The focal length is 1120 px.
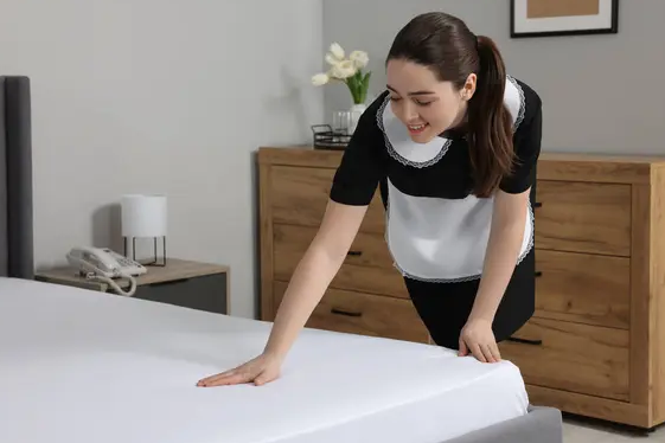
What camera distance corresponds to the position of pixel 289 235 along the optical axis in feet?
14.8

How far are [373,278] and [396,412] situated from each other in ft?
7.55

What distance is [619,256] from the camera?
3630 millimetres

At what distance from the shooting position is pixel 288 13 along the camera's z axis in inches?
186

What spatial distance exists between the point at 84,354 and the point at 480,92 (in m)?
0.98

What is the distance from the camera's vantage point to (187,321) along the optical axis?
2727 mm

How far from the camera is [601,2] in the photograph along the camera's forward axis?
13.1 feet

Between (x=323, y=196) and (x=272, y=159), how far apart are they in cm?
30

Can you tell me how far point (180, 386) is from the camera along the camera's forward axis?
2061 millimetres

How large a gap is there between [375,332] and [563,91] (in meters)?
1.15

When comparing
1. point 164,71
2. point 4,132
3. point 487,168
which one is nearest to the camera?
point 487,168

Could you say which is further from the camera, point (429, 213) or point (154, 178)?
point (154, 178)

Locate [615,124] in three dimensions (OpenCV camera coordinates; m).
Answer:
(1.02, -0.35, 4.04)

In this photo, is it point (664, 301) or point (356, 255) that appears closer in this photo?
point (664, 301)

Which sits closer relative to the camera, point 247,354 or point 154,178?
point 247,354

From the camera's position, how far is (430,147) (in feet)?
7.60

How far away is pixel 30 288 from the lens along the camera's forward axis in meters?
3.23

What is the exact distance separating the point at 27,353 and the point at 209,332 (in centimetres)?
41

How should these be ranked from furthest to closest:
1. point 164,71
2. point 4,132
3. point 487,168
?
1. point 164,71
2. point 4,132
3. point 487,168

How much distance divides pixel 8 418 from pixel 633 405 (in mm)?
2341

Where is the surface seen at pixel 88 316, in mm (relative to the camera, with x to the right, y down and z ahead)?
(-613, 239, 2822)

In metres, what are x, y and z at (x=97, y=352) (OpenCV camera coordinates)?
(-0.50, 0.28, 2.38)

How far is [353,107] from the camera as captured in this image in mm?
4535
